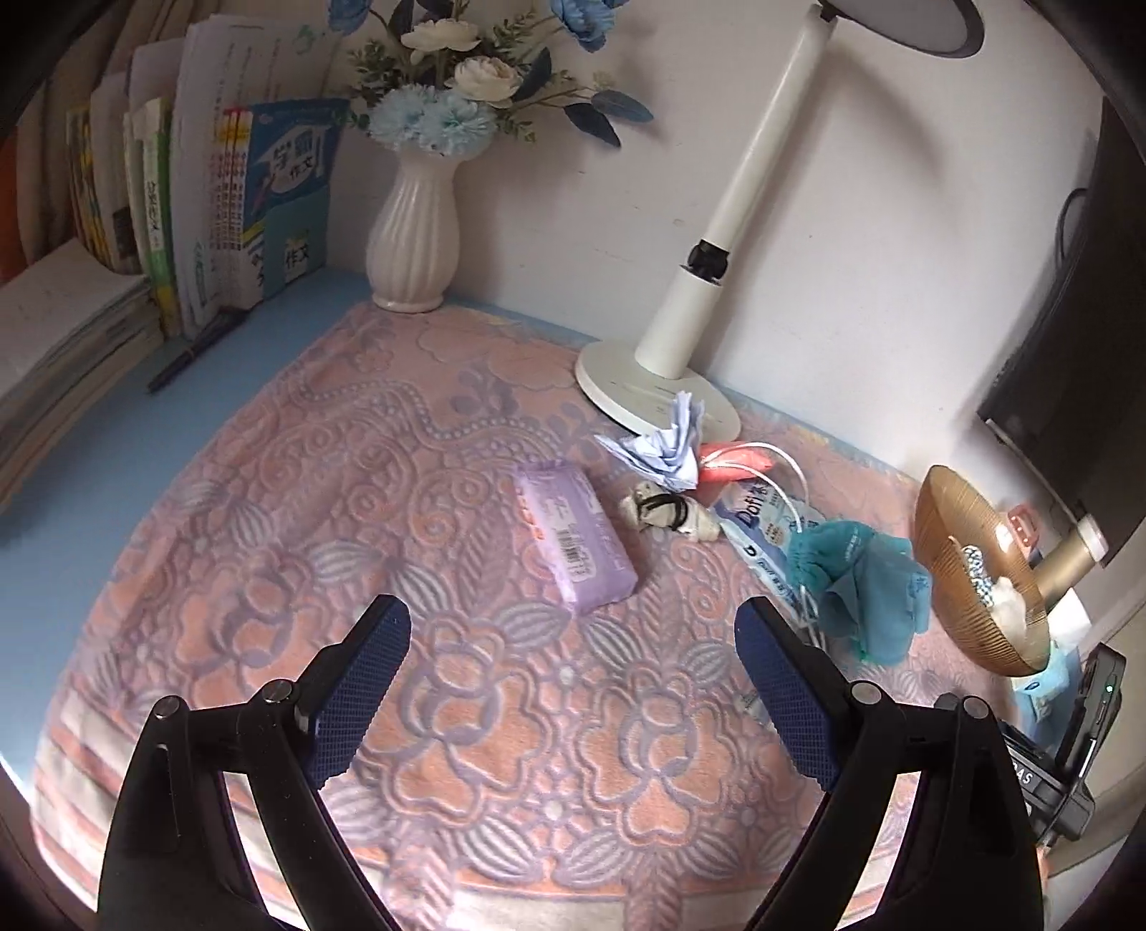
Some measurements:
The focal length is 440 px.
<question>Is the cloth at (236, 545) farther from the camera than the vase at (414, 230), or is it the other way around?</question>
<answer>The vase</answer>
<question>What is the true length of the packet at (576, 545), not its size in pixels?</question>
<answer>8.3 centimetres</answer>
